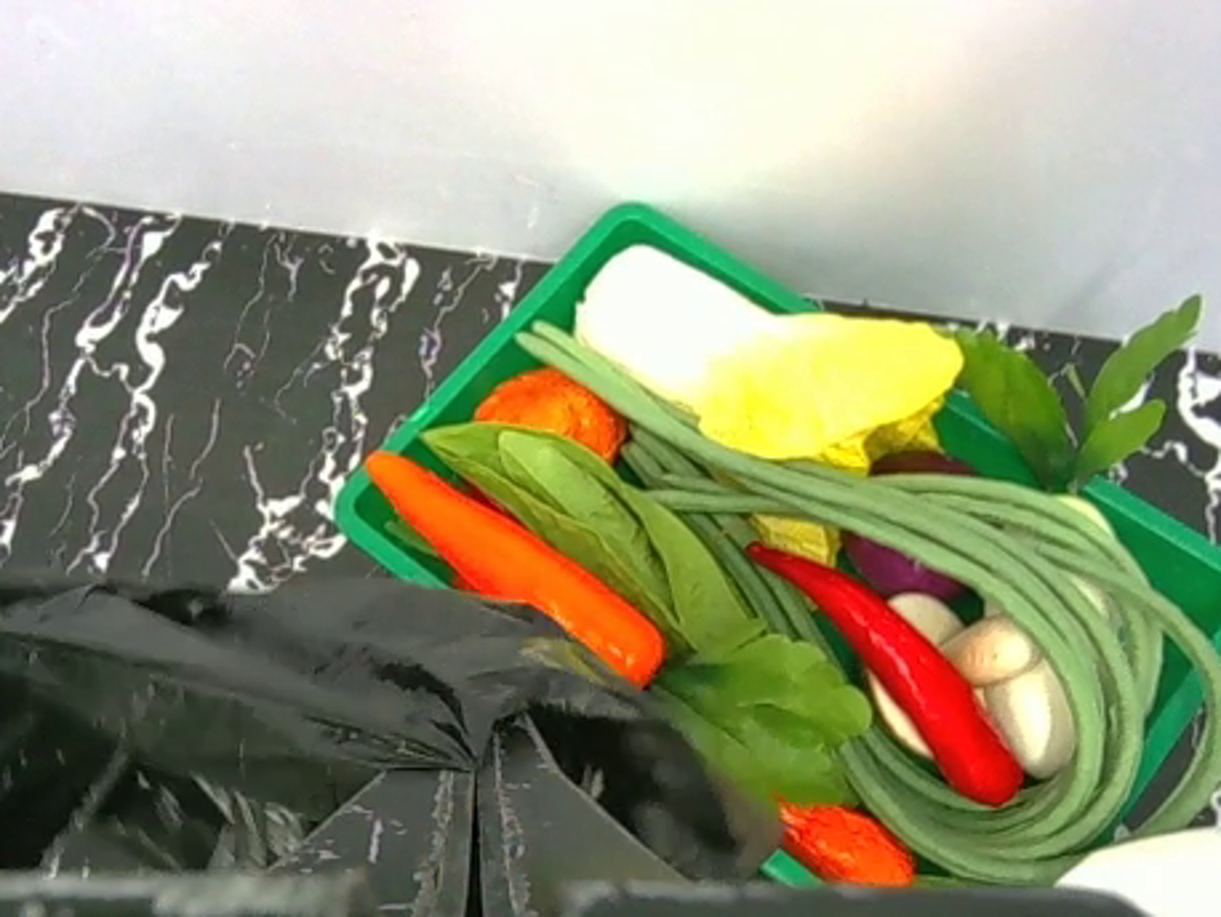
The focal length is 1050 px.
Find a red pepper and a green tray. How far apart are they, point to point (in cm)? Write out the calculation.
Red pepper: at (897, 654), depth ≈ 45.7 cm
Green tray: at (1206, 579), depth ≈ 47.2 cm
Gap across the image ≈ 15.2 cm
Depth gap = 47.2 - 45.7 = 1.5 cm
Total distance = √(gap across the image² + depth gap²) = √(15.2² + 1.5²) = 15.3 cm
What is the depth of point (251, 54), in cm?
54.5
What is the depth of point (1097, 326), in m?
0.575
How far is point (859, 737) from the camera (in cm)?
48.1
